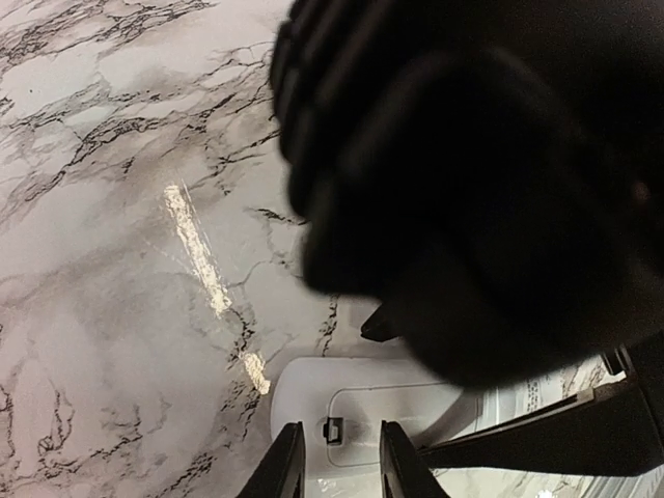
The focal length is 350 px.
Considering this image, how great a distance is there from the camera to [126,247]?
115mm

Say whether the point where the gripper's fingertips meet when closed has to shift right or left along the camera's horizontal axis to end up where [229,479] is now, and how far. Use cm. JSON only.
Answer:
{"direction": "left", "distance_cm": 4.1}

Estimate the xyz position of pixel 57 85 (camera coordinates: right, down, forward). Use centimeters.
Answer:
(-13.4, -8.2, 11.6)

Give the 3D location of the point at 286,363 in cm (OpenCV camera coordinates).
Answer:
(-1.9, 4.0, 12.5)

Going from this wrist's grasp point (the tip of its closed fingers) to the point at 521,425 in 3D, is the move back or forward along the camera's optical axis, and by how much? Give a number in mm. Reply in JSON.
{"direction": "back", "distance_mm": 20}

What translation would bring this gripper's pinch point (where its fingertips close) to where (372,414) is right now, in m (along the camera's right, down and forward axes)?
(0.010, -0.001, 0.014)

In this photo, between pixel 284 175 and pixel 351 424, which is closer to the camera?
pixel 351 424

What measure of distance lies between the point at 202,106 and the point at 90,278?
87 millimetres

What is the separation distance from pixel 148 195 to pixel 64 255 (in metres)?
0.041

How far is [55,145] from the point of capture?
0.111 meters

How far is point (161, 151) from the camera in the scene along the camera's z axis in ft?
0.420

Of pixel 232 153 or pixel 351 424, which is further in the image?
pixel 232 153

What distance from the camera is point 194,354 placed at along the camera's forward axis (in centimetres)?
11.4

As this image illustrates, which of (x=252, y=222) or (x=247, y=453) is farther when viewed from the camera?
(x=252, y=222)

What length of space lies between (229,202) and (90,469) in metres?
0.118

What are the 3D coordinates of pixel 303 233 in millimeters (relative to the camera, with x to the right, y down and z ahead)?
(-14, -9, 140)

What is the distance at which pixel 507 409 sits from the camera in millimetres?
127

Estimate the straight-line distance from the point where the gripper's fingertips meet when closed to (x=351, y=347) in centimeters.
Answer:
4.5

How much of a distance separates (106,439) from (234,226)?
0.095m

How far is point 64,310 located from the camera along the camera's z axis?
0.330 feet

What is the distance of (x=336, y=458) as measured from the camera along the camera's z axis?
102 mm

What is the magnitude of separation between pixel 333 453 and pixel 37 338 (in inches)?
4.51

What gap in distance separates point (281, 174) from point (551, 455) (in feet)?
0.449

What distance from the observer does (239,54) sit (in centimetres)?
15.3

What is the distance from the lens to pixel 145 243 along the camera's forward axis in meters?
0.118
